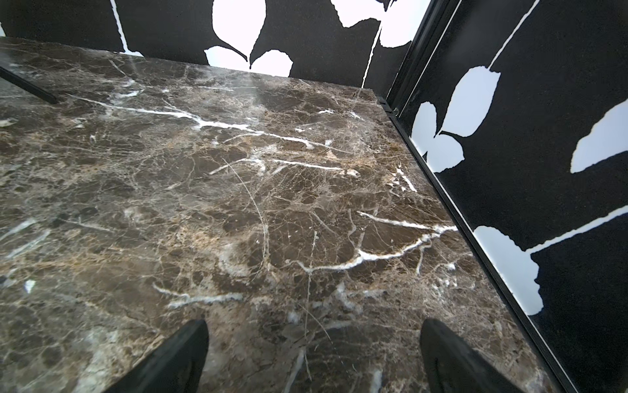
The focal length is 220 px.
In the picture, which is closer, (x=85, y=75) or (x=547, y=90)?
(x=547, y=90)

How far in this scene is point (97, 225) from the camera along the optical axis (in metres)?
0.167

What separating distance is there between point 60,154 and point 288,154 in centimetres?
21.0

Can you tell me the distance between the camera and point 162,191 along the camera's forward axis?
197 millimetres

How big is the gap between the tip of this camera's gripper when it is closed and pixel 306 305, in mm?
72

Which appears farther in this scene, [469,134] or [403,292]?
[469,134]

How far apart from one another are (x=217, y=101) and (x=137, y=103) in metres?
0.090

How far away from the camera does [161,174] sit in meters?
0.208

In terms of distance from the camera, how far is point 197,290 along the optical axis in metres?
0.154

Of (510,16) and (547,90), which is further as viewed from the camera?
(510,16)

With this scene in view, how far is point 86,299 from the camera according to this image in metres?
0.138

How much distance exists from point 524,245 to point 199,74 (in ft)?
1.585

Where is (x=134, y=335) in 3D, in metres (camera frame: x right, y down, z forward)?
(-0.106, 0.076, 0.132)

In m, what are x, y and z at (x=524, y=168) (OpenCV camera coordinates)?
(0.252, -0.036, 0.259)

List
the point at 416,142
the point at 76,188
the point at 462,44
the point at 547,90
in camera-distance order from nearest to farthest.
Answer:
1. the point at 76,188
2. the point at 547,90
3. the point at 462,44
4. the point at 416,142

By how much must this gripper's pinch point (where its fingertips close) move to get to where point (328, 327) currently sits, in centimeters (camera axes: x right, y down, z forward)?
(1.2, 3.4, 6.2)

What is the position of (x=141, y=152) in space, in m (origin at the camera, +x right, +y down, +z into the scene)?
(-0.169, -0.046, 0.219)

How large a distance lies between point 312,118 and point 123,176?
23.0 centimetres

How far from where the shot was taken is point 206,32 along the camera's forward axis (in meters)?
0.327

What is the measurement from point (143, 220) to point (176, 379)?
0.142 m

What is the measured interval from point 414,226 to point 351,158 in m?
0.106

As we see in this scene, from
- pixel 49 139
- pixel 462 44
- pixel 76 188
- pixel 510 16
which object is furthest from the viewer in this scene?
pixel 462 44

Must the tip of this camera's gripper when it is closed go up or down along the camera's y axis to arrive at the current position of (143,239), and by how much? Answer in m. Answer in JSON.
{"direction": "up", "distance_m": 0.023}

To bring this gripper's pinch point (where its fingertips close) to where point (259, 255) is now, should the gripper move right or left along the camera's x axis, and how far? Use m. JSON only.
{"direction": "left", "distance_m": 0.042}

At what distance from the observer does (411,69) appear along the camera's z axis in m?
0.400

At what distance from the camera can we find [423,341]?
0.300 feet

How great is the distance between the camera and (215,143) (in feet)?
0.813
